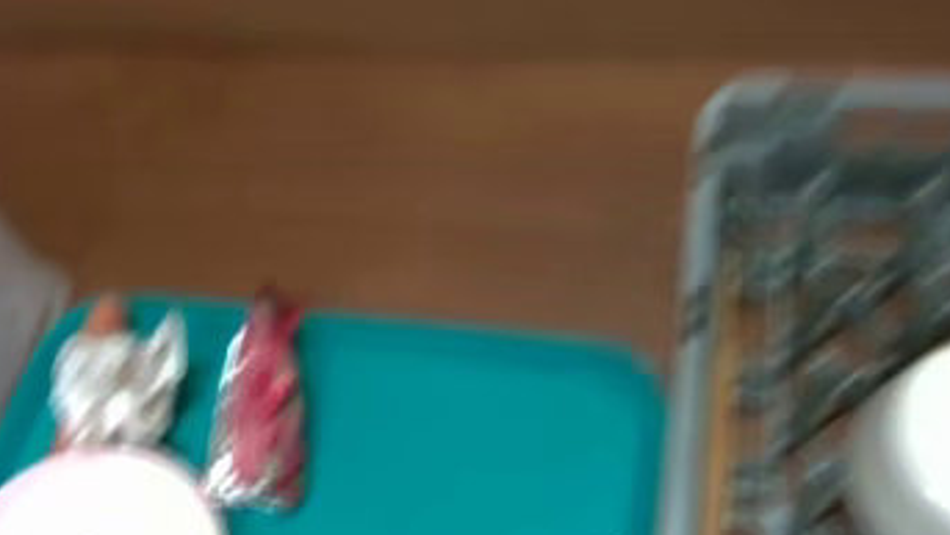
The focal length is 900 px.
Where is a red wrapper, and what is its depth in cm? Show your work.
Position in the image: (253, 478)
Edges: (254, 300), (254, 505)
Apparent span = 505 − 300 = 205 px
Real span ≈ 12.4 cm
Distance = focal length × real span / apparent span = 900 × 12.4 / 205 = 54.4 cm
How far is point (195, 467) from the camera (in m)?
0.55
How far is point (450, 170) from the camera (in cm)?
63.1
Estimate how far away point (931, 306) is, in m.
0.46
